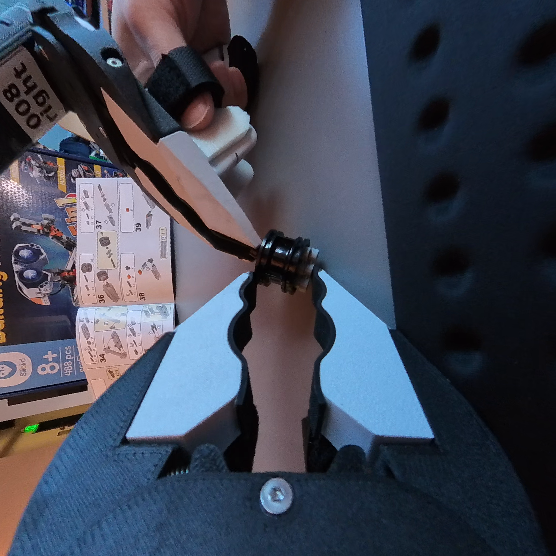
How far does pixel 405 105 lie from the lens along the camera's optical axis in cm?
9.2

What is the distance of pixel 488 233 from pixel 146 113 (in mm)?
141

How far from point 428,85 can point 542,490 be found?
0.108 m

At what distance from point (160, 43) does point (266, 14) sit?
3.54 inches

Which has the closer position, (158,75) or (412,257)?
(412,257)

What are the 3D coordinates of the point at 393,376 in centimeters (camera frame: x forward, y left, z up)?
(7.4, -3.2, -2.8)

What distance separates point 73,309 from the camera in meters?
0.395

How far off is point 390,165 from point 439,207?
0.025 m

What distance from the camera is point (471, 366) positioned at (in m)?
0.072

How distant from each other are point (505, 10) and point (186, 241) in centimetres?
34.7

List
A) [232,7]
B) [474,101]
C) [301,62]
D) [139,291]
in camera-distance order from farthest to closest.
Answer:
1. [139,291]
2. [232,7]
3. [301,62]
4. [474,101]

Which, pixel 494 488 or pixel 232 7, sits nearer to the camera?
pixel 494 488

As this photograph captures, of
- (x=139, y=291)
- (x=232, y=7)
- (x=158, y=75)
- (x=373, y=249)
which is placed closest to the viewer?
(x=373, y=249)

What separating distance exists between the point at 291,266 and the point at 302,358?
0.065 m

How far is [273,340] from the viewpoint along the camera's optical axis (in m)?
0.195

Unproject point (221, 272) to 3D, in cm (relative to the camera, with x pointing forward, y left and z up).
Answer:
(27.2, 5.4, 0.4)

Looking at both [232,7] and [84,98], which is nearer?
[84,98]

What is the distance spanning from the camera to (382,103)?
10.0 cm

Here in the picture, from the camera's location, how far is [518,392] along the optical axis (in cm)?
6.3

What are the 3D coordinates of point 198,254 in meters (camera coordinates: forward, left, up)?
(0.328, 0.091, 0.024)

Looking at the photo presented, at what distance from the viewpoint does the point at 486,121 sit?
0.072 metres

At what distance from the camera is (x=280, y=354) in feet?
0.616

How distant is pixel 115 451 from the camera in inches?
2.31
